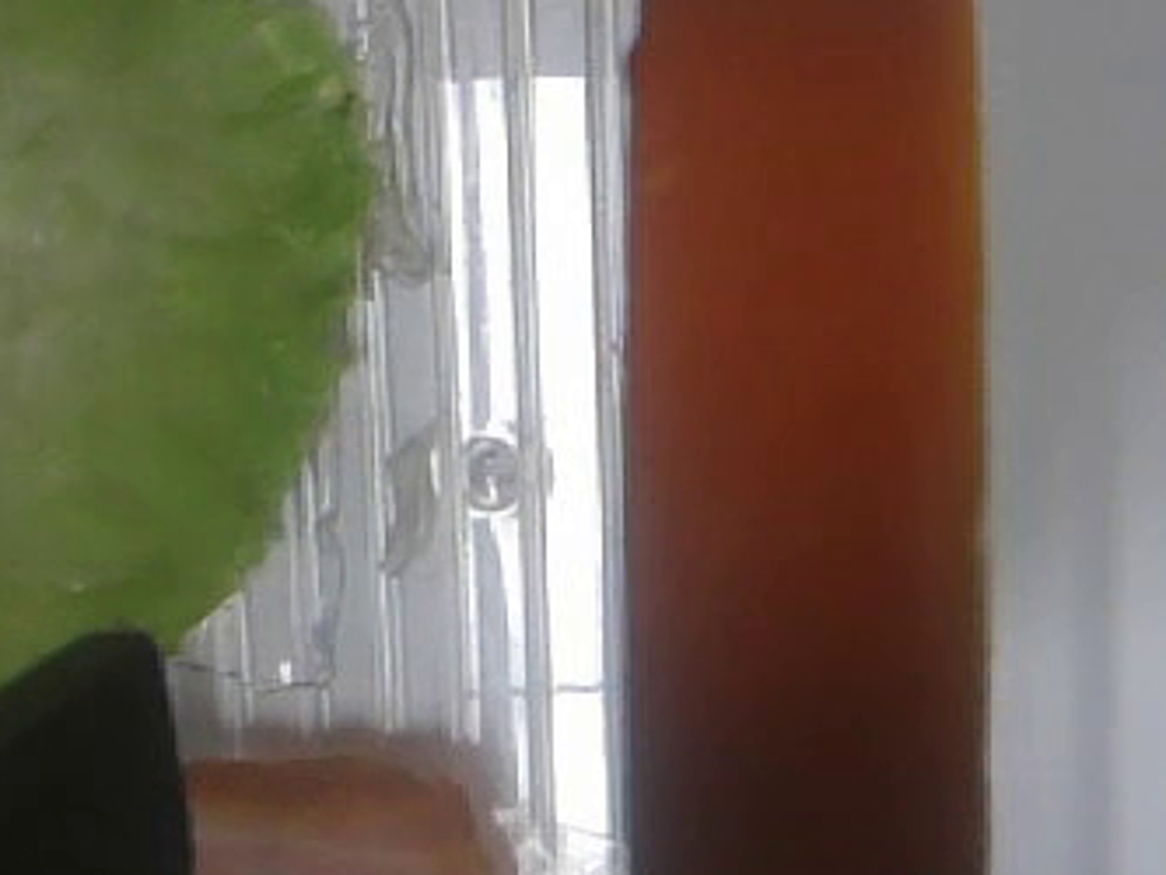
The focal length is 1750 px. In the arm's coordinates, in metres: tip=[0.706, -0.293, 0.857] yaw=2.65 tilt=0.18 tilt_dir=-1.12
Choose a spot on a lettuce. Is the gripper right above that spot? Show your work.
Lettuce: at (40, 180)
Where the gripper would land: (826, 729)
Offset right in the picture ≈ -0.104 m
Offset up in the picture ≈ 0.018 m
Picture right, in the arm's axes = (cos(yaw), sin(yaw)) = (cos(2.65), sin(2.65)) = (-0.882, 0.472)
Picture up, in the arm's axes = (-sin(yaw), cos(yaw)) = (-0.472, -0.882)
Move = offset right × picture right + offset up × picture up = -0.104 × (-0.882, 0.472) + 0.018 × (-0.472, -0.882) = (0.083, -0.065) m
Target = tip + move = (0.706, -0.293) + (0.083, -0.065) = (0.789, -0.358) m
Length of the move = √(0.083² + (-0.065)²) = 0.105 m
Lined up (within 0.02 m)? 0.105 ≥ 0.02, so no
